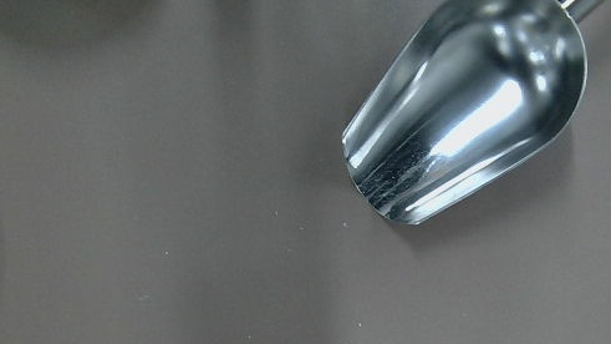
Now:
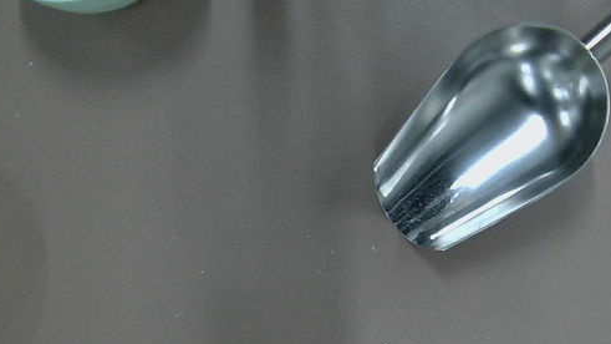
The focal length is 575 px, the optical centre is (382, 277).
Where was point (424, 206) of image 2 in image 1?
[397, 178]
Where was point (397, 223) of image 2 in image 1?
[369, 197]
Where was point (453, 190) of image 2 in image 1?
[427, 160]
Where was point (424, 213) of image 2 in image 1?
[397, 186]
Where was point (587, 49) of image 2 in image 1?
[563, 8]
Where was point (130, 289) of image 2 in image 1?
[92, 272]
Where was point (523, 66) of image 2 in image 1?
[496, 28]
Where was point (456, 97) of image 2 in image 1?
[427, 62]
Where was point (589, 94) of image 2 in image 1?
[566, 56]
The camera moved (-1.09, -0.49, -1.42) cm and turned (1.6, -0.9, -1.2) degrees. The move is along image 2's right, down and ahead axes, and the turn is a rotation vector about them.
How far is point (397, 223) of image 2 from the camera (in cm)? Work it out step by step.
Same point in image 1: (369, 197)
Lens distortion: small
With the camera's turn undone = (369, 197) rotated by (-1.6, 0.9, 1.2) degrees = (380, 213)
Parallax in x = 380 - 397 = -17 px
Pixels from centre = 380 - 382 = -2 px
Depth = (focal length · move right - pixels from centre · move ahead) / parallax = (575 · (-1.09) - (-2) · (-1.42)) / (-17) = (-626.75 - 2.84) / (-17) = -629.59 / (-17) = 37.0 cm
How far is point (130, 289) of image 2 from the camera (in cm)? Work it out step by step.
Same point in image 1: (92, 272)
Lens distortion: small
With the camera's turn undone = (92, 272) rotated by (-1.6, 0.9, 1.2) degrees = (103, 282)
Parallax in x = 103 - 130 = -27 px
Pixels from centre = 103 - 382 = -279 px
Depth = (focal length · move right - pixels from centre · move ahead) / parallax = (575 · (-1.09) - (-279) · (-1.42)) / (-27) = (-626.75 - 396.18) / (-27) = -1022.93 / (-27) = 37.9 cm
